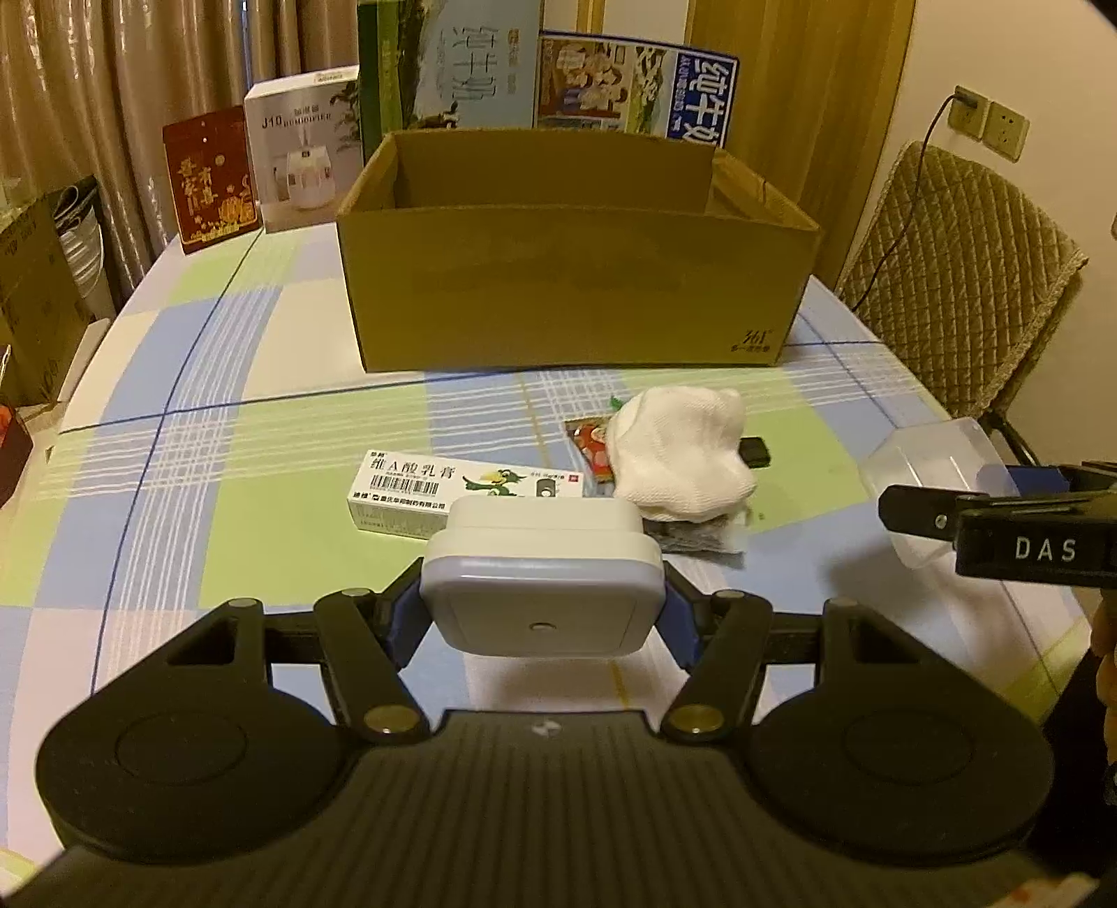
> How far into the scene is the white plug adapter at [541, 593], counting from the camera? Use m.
It's about 0.116 m away.
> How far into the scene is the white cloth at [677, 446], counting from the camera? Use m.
It's about 0.268 m away.
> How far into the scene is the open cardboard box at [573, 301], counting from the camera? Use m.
It's about 0.346 m away.
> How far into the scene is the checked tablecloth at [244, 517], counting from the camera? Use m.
It's about 0.278 m away.
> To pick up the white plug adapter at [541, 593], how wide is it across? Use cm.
5.7 cm or so.
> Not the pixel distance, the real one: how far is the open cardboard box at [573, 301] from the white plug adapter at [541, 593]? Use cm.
It comes to 26.5 cm.
